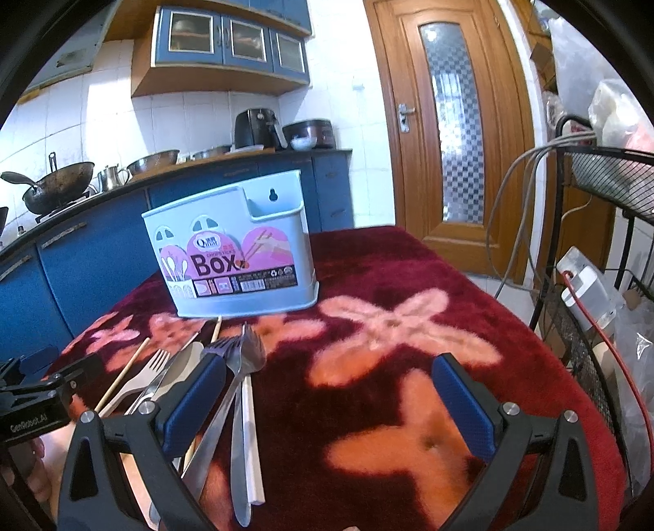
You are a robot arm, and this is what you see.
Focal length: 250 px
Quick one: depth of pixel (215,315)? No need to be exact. approx. 28 cm
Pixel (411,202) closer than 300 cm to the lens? yes
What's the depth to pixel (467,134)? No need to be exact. approx. 106 cm
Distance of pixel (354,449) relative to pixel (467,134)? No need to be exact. approx. 153 cm
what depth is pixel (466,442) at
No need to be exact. approx. 7 cm
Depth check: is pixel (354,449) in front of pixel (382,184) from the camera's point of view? yes
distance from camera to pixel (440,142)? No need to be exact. approx. 117 cm
